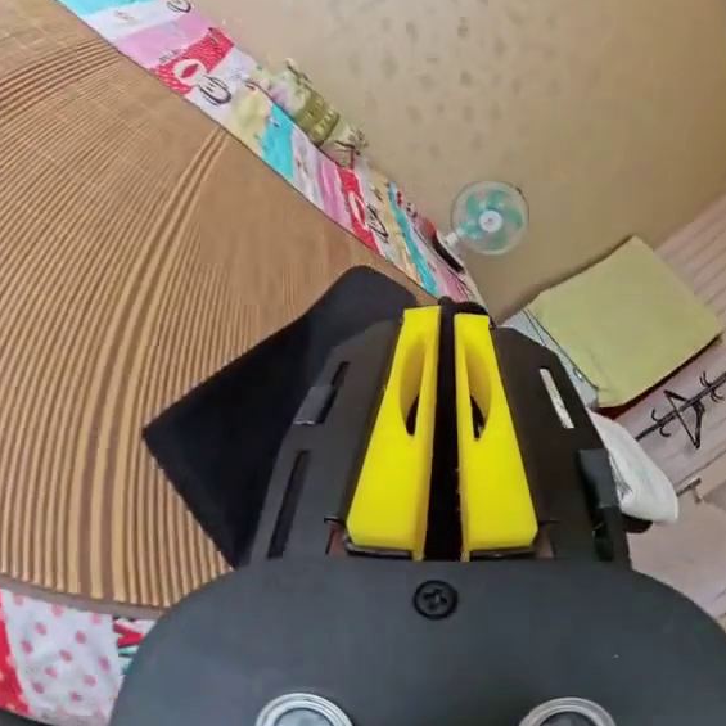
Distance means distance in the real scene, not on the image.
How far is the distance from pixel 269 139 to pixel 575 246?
90.45 inches

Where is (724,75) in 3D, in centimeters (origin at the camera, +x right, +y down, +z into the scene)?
(240.1, -200.6, 109.6)

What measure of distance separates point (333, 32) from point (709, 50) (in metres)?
2.450

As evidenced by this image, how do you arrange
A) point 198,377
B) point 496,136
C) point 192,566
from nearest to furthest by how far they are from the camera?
point 192,566, point 198,377, point 496,136

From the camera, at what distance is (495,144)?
1641mm

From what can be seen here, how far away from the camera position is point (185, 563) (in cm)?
28.8

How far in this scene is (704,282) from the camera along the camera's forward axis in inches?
77.11

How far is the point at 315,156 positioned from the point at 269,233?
721 millimetres

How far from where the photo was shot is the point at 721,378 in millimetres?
1709

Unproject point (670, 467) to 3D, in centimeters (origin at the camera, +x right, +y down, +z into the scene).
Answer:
(203.5, 80.5, 184.2)

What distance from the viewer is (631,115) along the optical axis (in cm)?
146.1

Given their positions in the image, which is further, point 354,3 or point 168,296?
point 354,3

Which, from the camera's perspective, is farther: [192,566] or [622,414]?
[622,414]

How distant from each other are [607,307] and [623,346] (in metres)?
0.333

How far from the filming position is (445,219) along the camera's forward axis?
198.2 cm

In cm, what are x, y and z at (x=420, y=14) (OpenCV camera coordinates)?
(15.0, -150.1, 110.4)

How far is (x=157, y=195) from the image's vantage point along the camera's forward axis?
495 mm

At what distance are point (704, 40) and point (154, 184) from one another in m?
3.014

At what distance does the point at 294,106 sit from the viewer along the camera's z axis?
46.25 inches

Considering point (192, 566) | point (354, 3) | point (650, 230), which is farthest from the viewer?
point (650, 230)

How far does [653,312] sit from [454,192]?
5.613 feet

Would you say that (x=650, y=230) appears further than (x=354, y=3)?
Yes

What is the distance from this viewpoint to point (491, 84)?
137.5cm
